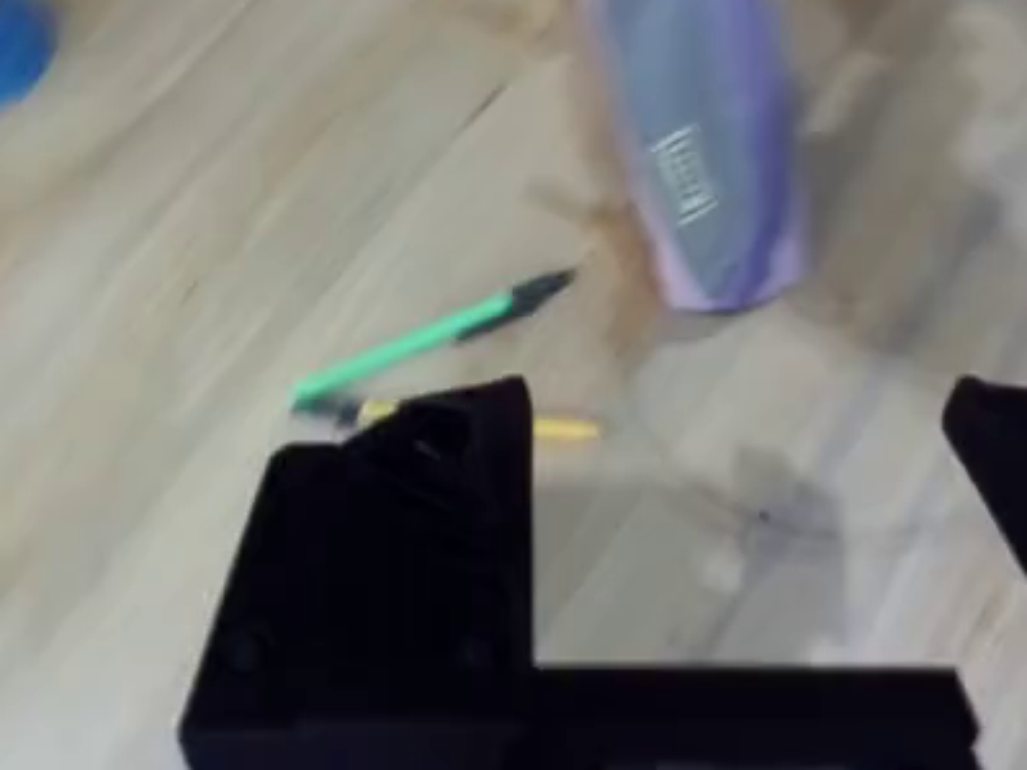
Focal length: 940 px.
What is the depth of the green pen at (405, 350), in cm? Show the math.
True span ≈ 14.7 cm
Opposite edges: (295, 399), (573, 278)
Span in pixels = sqrt((573 - 295)^2 + (399 - 278)^2) = 303 px
Depth = focal length * true span / span in pixels = 940 * 14.7 / 303 = 45.6 cm
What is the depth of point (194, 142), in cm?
48.5
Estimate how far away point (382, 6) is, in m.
0.504
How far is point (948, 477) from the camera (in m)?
0.446
